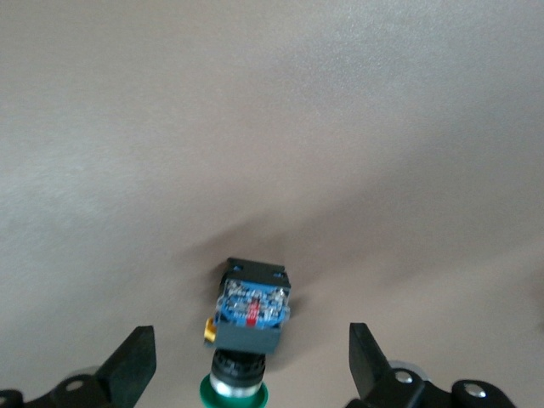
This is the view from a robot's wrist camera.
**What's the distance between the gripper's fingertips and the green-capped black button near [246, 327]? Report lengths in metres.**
0.004 m

